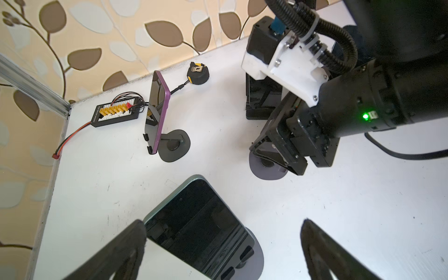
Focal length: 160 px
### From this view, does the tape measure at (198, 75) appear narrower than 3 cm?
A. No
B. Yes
A

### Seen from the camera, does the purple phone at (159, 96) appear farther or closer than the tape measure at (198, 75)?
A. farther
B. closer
B

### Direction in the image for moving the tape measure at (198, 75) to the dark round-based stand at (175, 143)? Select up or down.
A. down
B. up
A

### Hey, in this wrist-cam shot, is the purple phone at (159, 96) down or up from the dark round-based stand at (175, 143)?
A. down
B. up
B

